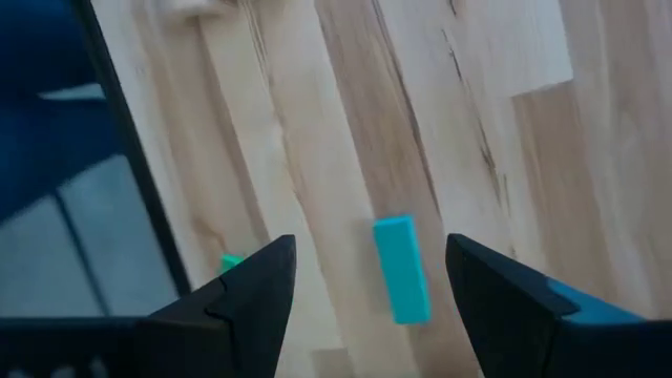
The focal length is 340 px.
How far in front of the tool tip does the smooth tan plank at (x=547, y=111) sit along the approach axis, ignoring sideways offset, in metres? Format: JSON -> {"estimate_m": 0.10}
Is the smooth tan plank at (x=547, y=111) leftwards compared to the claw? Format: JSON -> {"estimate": false}
